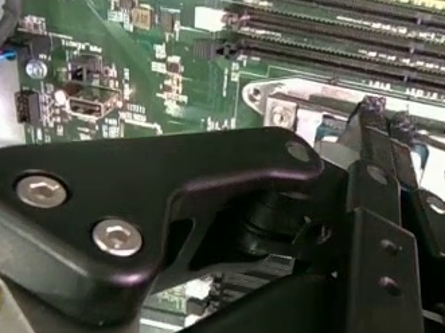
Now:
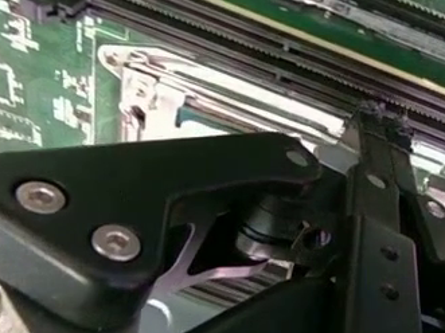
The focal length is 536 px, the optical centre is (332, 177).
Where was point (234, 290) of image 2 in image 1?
hidden
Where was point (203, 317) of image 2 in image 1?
out of view
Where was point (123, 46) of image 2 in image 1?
[265, 81]
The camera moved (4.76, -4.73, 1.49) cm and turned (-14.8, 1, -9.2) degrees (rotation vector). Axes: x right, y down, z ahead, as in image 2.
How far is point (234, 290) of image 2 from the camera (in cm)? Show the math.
Same point in image 1: hidden, so can't triangulate
Depth: about 22.4 cm
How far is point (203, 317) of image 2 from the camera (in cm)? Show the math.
Same point in image 1: out of view, so can't triangulate
Depth: about 24.3 cm
